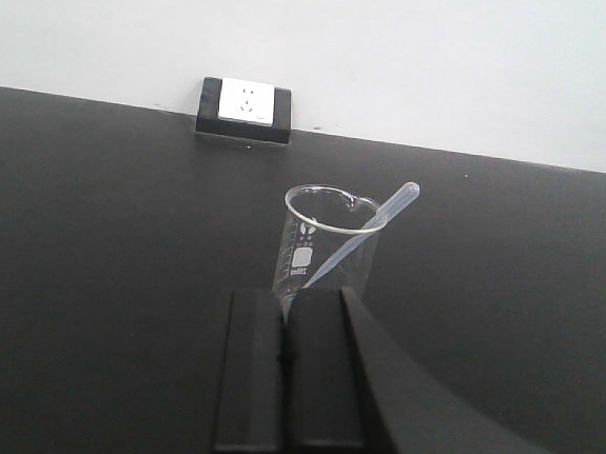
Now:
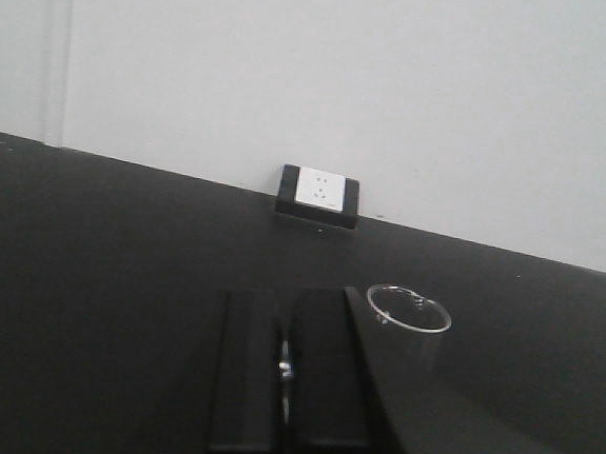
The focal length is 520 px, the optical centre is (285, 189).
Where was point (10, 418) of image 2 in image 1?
out of view
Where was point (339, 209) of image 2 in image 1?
[270, 122]
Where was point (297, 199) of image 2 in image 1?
[221, 115]
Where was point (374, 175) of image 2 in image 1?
[306, 82]
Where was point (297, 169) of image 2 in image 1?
[219, 81]
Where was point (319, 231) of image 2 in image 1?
[247, 148]
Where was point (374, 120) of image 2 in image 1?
[300, 17]
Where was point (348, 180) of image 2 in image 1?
[277, 90]
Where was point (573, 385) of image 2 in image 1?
[531, 280]
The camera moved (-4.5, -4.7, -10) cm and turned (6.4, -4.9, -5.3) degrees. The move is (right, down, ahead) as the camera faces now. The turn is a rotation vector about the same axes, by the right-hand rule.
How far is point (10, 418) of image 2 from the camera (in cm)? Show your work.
In image 1: out of view, so can't triangulate
Estimated depth: about 37.9 cm
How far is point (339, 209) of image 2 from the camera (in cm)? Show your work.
In image 1: (270, 122)
Lens distortion: small
Corrected for the turn = (270, 122) rotated by (-6.4, 4.9, 5.3) degrees = (318, 181)
Shift in y = 181 - 209 = -28 px
Pixels from centre = 181 - 189 = -8 px
Depth = (focal length * move down - pixels from centre * move ahead) / shift = (520 * (-4.7) - (-8) * (-10)) / (-28) = (-2444 - 80) / (-28) = -2524 / (-28) = 90.1 cm
